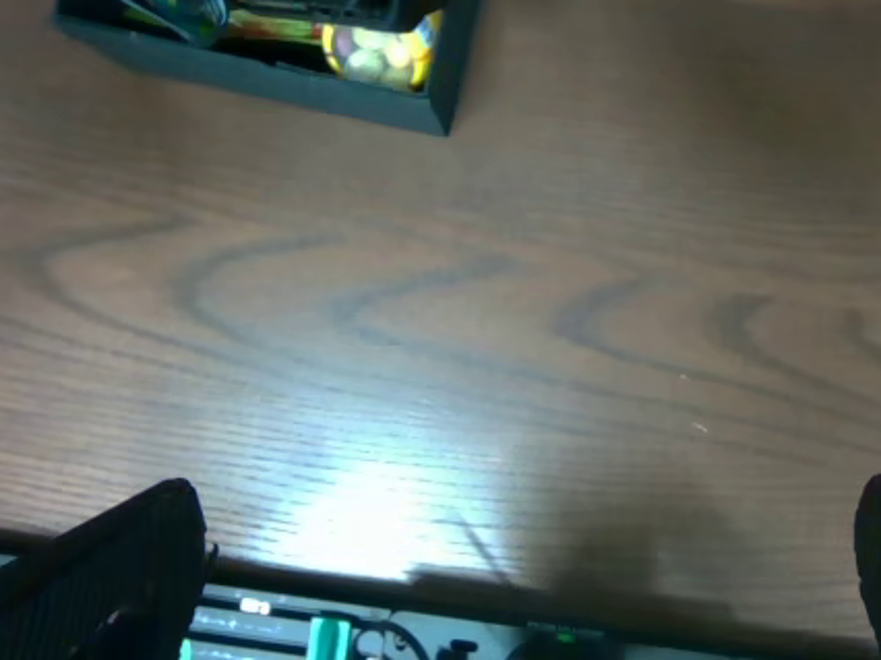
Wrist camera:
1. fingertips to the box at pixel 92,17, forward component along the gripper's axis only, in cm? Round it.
32 cm
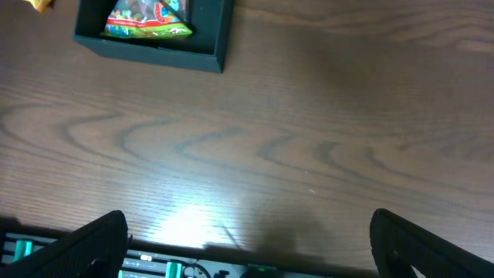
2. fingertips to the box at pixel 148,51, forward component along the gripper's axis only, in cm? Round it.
29 cm
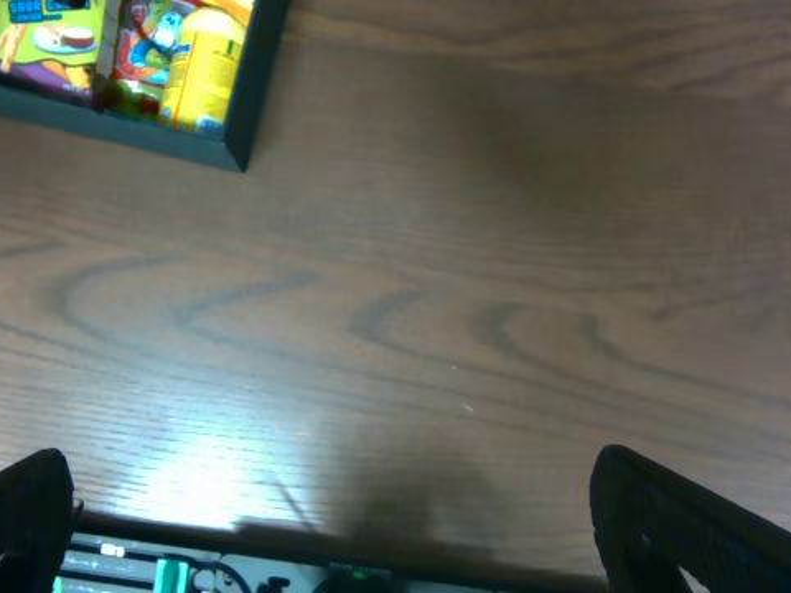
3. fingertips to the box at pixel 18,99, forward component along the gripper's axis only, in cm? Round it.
30 cm
